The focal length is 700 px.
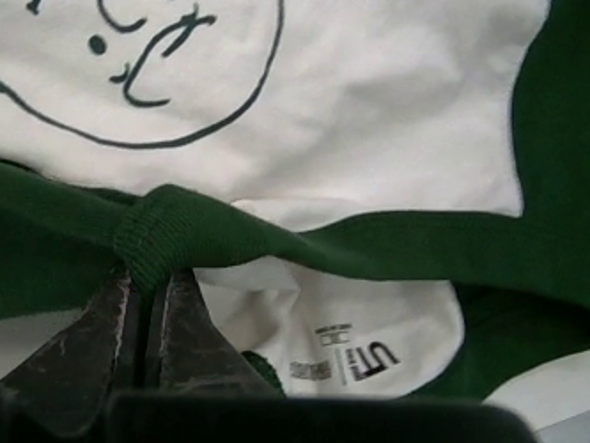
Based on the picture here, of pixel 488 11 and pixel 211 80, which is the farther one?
pixel 488 11

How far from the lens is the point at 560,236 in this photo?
25.5 centimetres

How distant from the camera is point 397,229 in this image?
0.233 metres

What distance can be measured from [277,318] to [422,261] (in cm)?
5.0

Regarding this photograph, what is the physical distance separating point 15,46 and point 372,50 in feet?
0.354

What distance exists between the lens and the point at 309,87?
0.694ft

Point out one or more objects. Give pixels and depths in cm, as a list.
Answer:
- t-shirt (337, 0): 21.3 cm

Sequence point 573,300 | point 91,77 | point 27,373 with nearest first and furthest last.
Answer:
1. point 27,373
2. point 91,77
3. point 573,300

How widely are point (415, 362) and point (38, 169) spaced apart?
139mm

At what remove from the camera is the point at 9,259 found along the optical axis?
0.197 m

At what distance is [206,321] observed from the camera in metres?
0.107

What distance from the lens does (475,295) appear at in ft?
0.860

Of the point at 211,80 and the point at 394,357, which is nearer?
the point at 211,80

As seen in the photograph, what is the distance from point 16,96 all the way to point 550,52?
0.594 feet

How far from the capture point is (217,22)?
0.195 metres

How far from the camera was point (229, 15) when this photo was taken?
0.197 m

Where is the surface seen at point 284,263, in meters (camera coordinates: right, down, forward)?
(-0.004, 0.013, 0.228)

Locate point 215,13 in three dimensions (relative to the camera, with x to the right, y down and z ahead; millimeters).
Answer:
(-23, -59, 195)
